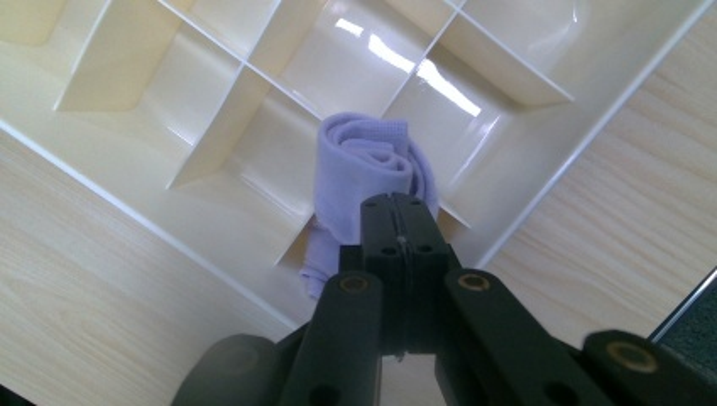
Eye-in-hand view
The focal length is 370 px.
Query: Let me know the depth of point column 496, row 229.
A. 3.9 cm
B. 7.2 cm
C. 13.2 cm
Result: C. 13.2 cm
